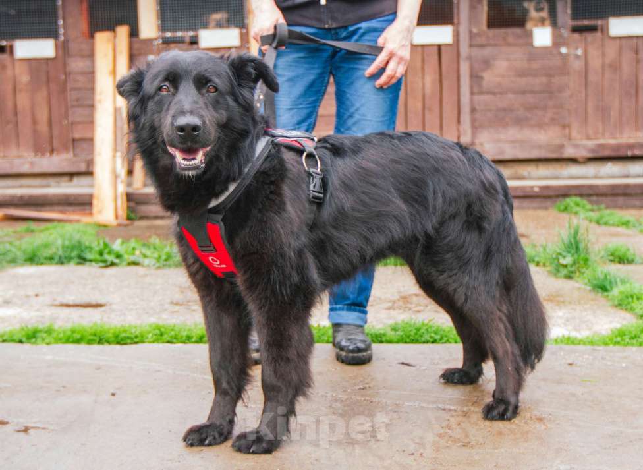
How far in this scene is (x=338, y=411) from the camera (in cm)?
271

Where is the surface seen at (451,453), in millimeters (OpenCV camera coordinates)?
(422, 708, 2309)

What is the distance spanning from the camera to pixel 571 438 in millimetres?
2400

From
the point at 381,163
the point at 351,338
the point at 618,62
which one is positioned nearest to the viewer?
the point at 381,163

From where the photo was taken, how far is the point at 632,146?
8.23m

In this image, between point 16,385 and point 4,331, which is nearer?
point 16,385

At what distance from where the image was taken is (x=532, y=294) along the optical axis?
2855 millimetres

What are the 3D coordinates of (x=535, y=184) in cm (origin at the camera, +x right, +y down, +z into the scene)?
(236, -55, 785)

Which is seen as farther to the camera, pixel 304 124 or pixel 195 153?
pixel 304 124

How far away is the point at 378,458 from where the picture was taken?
7.49ft

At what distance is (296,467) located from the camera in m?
2.25

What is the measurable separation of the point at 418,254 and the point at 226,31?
19.3ft

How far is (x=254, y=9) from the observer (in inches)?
126

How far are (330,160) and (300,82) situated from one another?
0.76 m

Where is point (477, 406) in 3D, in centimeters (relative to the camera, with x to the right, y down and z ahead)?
(61, 66, 276)

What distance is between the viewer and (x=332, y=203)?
8.57 ft

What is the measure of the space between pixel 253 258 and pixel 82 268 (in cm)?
340

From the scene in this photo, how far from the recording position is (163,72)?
2.37 metres

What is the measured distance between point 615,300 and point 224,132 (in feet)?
9.15

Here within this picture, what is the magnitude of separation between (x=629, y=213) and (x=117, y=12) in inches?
248

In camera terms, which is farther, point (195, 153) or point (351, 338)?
point (351, 338)

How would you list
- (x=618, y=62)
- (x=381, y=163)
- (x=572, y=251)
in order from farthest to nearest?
1. (x=618, y=62)
2. (x=572, y=251)
3. (x=381, y=163)

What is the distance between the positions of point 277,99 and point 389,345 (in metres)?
1.30
